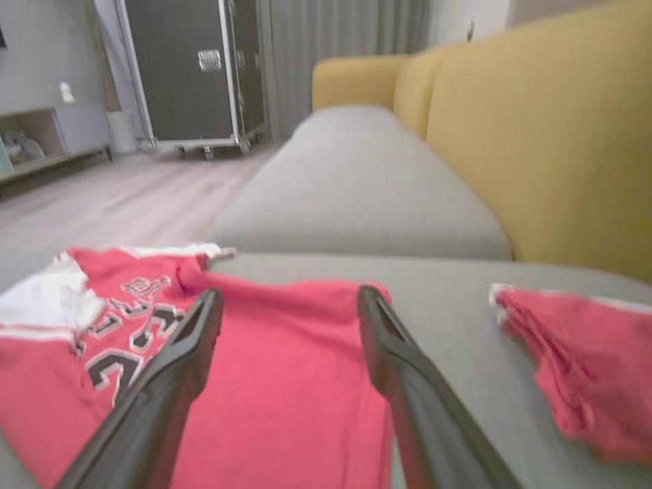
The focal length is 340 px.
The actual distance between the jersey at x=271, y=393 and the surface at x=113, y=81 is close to 352.4 centimeters.
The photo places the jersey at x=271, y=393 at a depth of 21.7 centimeters.
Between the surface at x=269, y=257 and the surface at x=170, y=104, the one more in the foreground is the surface at x=269, y=257.
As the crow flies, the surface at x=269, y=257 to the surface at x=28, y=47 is 312.1 centimeters.
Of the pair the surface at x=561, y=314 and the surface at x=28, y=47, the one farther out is the surface at x=28, y=47.
